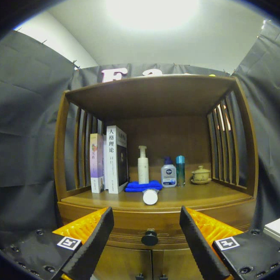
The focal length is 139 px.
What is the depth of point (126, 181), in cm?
56.6
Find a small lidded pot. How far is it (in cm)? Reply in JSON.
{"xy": [200, 174], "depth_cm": 53.1}
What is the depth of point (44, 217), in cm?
61.2
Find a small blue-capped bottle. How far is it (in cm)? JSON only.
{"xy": [168, 173], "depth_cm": 53.0}
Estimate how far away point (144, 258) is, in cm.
26.6
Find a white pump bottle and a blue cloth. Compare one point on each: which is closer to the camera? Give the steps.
White pump bottle: pixel (143, 165), depth ≈ 54.6 cm
Blue cloth: pixel (143, 186), depth ≈ 48.4 cm
Depths: 48.4 < 54.6
Closer to the camera: blue cloth
